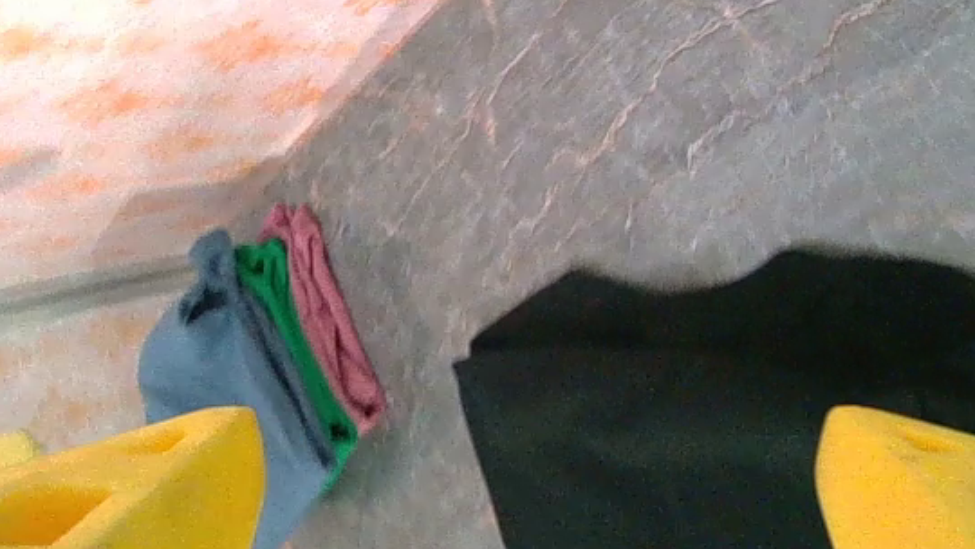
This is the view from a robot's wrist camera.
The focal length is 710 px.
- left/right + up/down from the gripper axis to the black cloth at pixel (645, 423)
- right: 0.048m, down: 0.170m
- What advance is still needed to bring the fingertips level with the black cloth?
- about 0.170m
